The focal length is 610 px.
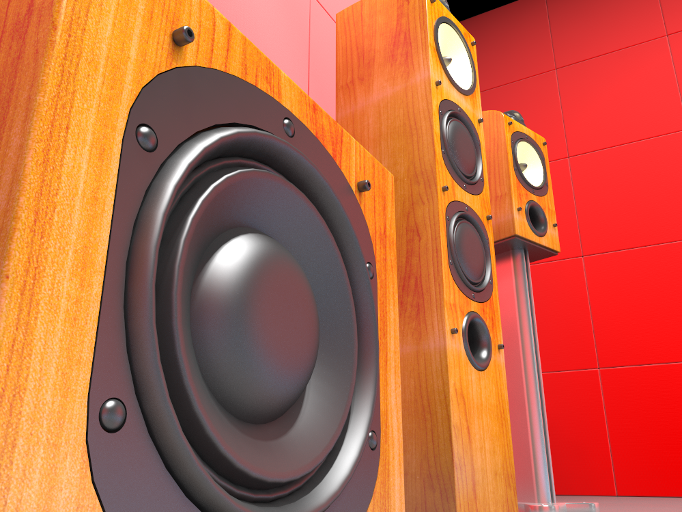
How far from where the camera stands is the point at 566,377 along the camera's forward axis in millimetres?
2600

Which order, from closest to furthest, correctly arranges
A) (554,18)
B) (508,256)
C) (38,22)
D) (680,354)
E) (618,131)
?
(38,22)
(508,256)
(680,354)
(618,131)
(554,18)

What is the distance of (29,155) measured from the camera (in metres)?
0.25

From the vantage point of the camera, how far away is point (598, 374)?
254cm

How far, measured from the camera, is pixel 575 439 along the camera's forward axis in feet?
8.24

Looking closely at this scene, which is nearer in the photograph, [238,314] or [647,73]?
[238,314]

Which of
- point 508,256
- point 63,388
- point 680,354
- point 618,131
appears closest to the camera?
point 63,388

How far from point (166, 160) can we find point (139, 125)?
22mm

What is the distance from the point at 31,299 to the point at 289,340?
0.55 ft

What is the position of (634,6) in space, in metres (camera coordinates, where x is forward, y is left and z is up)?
(2.94, -1.42, 1.21)

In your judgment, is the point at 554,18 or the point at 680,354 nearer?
the point at 680,354

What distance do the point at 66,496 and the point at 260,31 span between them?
5.00 feet

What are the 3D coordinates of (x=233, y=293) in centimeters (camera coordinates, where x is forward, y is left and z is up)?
(34, 6, -2)

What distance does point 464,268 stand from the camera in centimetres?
104

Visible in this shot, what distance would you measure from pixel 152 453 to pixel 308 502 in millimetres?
127

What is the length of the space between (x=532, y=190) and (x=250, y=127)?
1.35 metres

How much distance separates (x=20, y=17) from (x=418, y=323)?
786 millimetres

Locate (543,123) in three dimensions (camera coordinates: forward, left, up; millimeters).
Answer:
(3000, -1000, 655)

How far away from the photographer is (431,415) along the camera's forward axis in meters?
0.93

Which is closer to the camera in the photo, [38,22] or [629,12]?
[38,22]

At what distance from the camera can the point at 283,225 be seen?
0.42 metres

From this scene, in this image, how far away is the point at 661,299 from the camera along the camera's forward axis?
251 centimetres

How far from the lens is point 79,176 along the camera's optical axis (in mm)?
264
